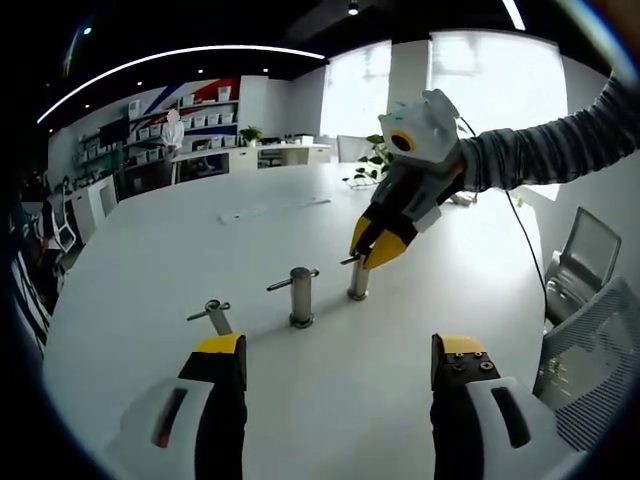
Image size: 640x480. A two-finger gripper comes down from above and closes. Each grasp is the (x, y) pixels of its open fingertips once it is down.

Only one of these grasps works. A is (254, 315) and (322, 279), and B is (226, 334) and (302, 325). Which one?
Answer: A

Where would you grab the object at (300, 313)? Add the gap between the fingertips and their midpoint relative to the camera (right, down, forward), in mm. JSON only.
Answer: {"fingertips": [[281, 290], [321, 306]], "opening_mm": 45, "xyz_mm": [-31, 52, 199]}

